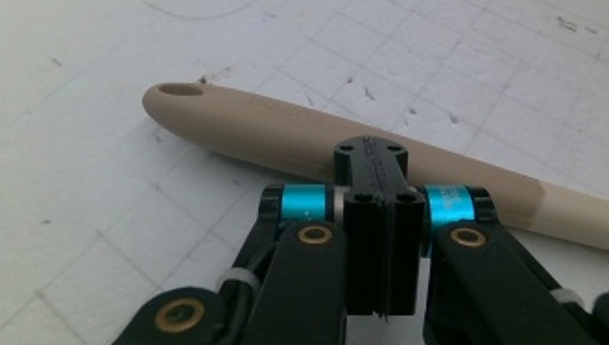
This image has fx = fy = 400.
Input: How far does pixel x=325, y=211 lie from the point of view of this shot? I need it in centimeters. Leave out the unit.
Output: 7.8
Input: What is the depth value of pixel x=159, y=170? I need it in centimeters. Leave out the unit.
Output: 12.8
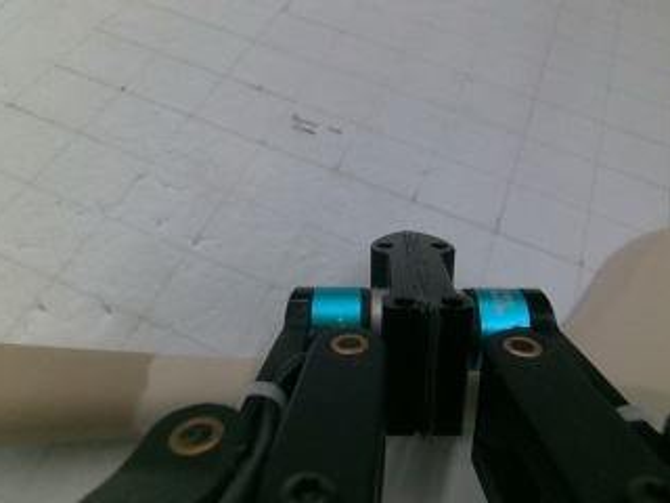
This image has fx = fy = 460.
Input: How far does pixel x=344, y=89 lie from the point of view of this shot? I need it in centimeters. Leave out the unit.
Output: 14.7
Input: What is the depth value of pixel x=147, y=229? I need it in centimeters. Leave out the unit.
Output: 11.8
